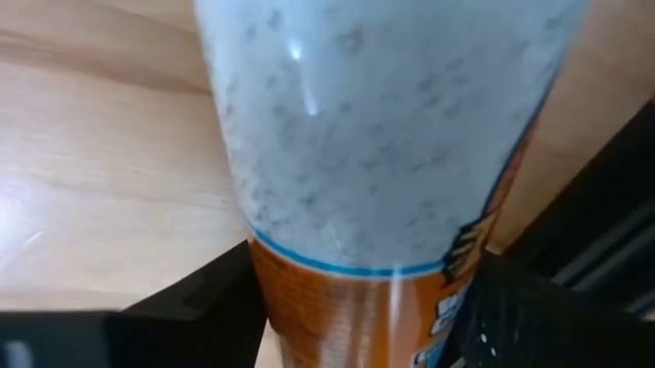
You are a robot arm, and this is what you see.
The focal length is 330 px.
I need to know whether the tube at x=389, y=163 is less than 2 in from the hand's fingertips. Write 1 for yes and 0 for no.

0

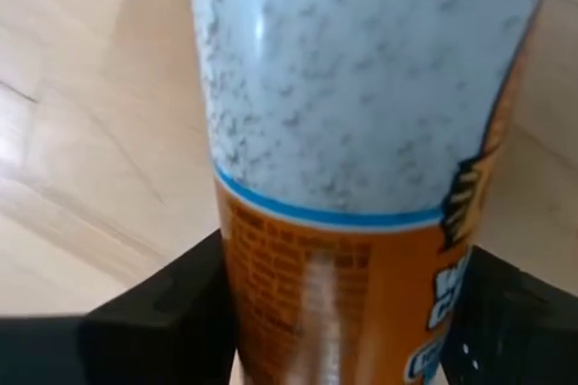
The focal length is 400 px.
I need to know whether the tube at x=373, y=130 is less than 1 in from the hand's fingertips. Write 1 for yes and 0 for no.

0

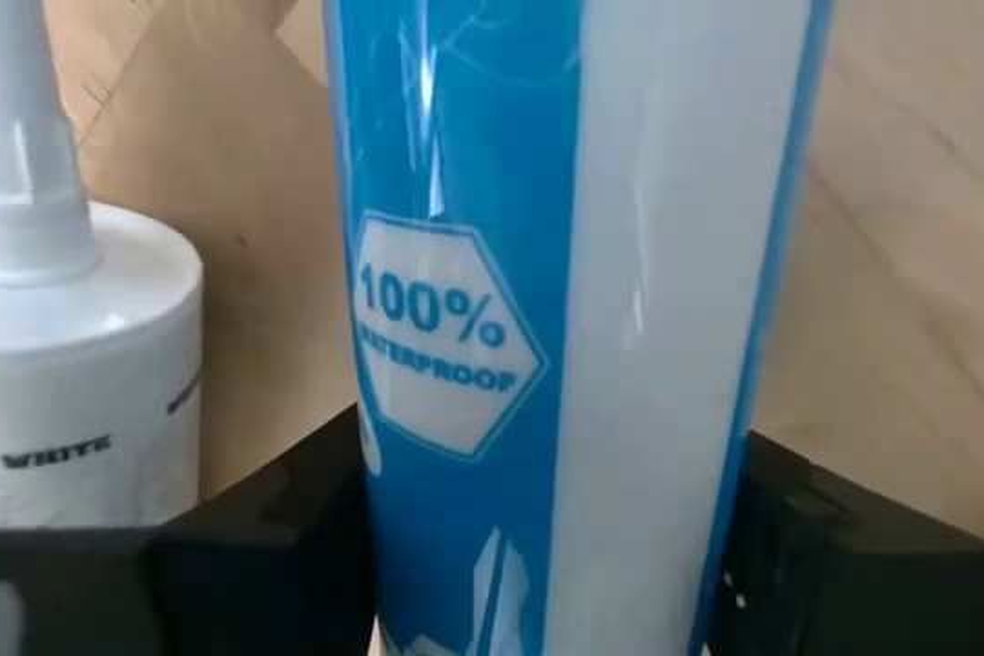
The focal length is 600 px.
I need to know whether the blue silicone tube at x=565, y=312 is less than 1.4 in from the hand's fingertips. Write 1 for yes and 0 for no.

0

